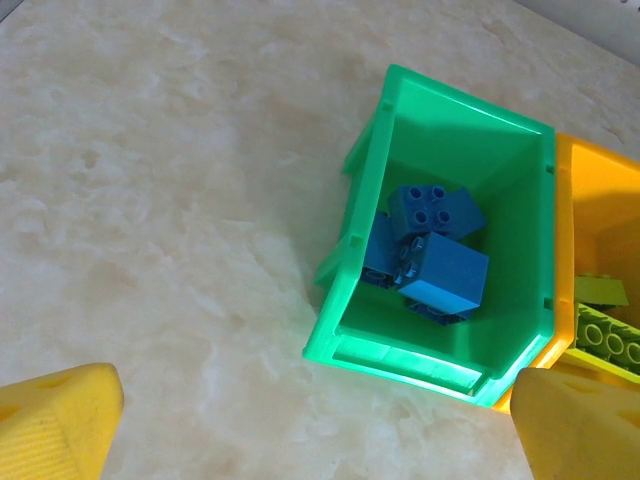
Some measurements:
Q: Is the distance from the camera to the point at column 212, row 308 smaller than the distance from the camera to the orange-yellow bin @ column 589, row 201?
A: Yes.
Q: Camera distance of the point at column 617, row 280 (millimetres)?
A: 285 millimetres.
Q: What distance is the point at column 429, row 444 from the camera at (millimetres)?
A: 251 millimetres.
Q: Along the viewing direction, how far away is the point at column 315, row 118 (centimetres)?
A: 31.3 centimetres.
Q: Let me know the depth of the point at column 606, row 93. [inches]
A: 16.0 inches.
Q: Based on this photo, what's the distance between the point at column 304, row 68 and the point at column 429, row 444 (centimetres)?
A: 29.7 centimetres.
